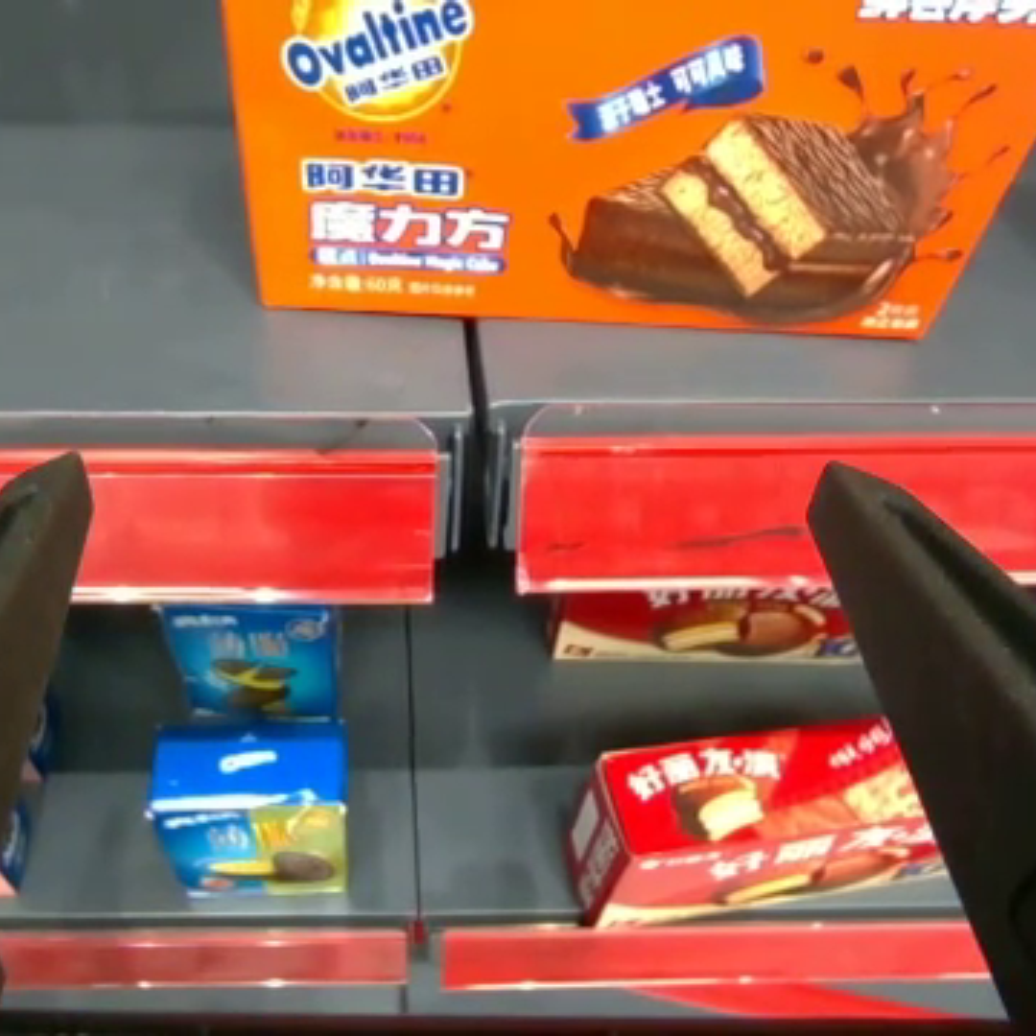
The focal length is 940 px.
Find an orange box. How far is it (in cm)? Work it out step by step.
Location: (643, 159)
Edges: (243, 169), (1020, 169)
Span in the image = 1020 - 243 = 777 px
Actual span ~ 17.1 cm
Depth = focal length * actual span / span in the image = 940 * 17.1 / 777 = 20.7 cm
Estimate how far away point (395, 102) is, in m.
0.20
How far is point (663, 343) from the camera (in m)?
0.24
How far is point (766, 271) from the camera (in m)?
0.23
